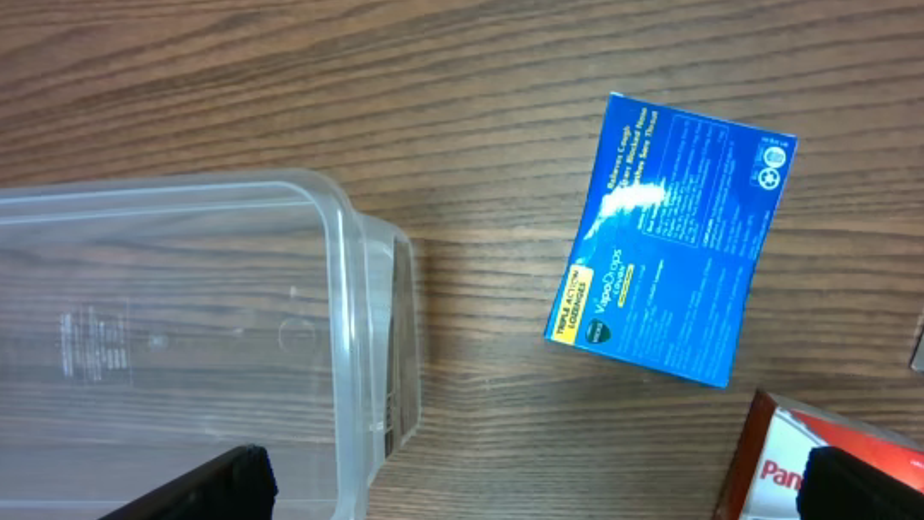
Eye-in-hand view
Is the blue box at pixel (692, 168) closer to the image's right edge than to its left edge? Yes.
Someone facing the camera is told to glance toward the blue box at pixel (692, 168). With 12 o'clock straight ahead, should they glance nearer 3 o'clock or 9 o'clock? 9 o'clock.
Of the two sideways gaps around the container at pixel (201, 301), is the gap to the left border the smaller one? Yes.
